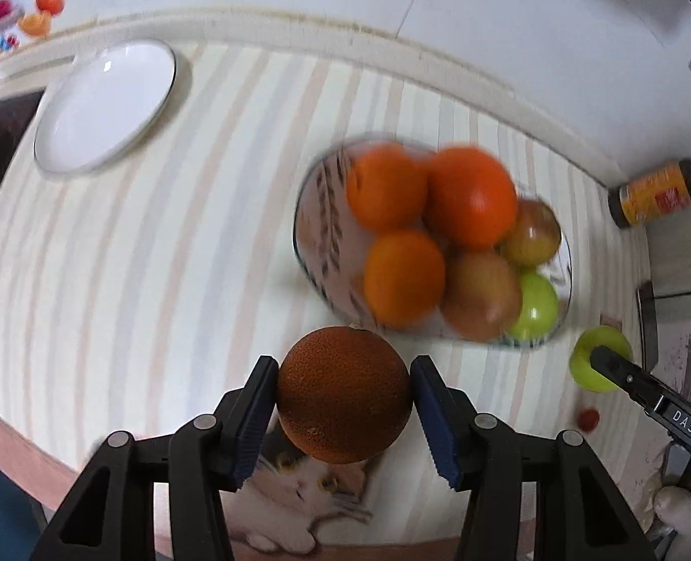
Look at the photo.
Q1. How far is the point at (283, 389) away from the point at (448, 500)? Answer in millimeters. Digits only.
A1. 252

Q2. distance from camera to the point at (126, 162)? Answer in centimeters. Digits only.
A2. 21.6

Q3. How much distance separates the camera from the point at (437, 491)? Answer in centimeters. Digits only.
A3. 23.1

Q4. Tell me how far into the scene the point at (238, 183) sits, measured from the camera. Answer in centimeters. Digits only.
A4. 23.5

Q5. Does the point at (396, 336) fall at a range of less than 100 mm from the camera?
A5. no

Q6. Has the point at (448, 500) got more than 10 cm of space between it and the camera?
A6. yes

